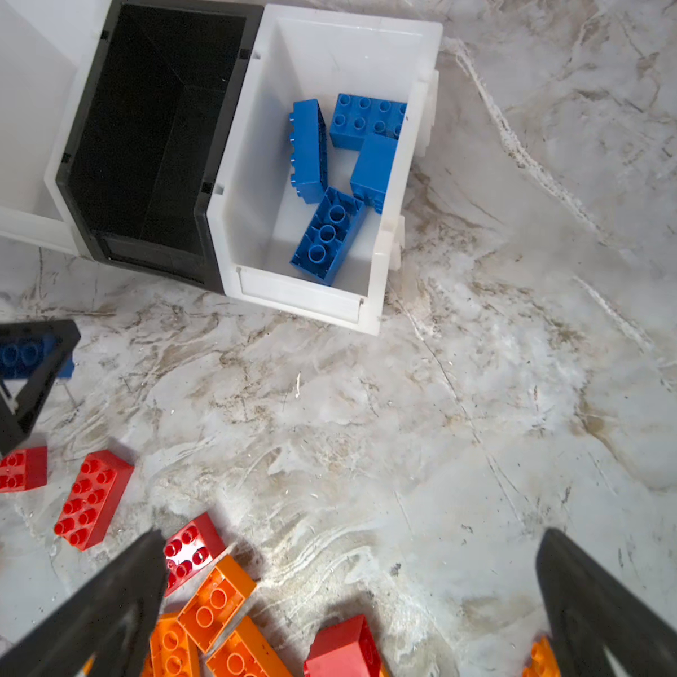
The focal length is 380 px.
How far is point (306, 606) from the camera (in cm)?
28.3
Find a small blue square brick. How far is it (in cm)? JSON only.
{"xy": [373, 165], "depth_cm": 27.5}
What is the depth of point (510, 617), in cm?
25.9
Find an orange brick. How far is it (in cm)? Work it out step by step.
Location: (227, 588)
Edges: (198, 590), (233, 617)
Apparent size = sqrt((233 - 198)^2 + (617 - 590)^2) = 44 px
Physical size: about 3.2 cm
Distance from the camera = focal length * physical size / apparent size = 380 * 3.2 / 44 = 27.6 cm
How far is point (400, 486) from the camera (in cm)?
28.1
